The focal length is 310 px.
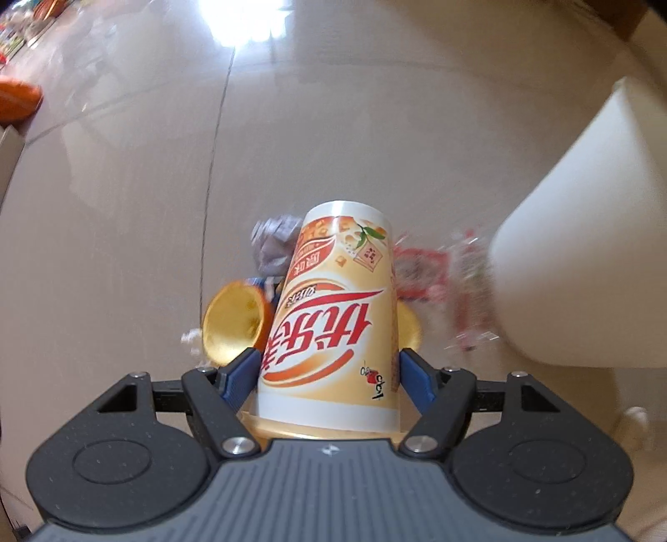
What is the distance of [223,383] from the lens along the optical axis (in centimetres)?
10.1

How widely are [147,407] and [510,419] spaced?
98 millimetres

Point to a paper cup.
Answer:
[333,321]

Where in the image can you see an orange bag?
(16, 102)

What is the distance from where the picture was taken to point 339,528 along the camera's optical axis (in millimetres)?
39

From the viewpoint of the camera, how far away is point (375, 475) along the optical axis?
5.3 cm

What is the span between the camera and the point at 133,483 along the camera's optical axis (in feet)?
0.133

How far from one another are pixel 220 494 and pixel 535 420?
0.075 m

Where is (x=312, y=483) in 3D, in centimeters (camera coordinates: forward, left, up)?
(5.0, 0.4, -3.9)

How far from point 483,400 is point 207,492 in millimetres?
85

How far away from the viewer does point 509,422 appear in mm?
63

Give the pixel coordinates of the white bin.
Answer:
(584, 249)

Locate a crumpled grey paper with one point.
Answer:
[273, 239]

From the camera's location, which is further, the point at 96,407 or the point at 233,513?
the point at 96,407

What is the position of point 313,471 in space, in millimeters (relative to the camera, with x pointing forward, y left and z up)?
(54, 4, -38)

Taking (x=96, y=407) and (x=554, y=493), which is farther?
(x=96, y=407)

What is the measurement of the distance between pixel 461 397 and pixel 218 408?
0.069 meters

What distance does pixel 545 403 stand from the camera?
0.236ft

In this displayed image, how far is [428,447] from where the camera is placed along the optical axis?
0.195 feet

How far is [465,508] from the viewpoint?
40mm
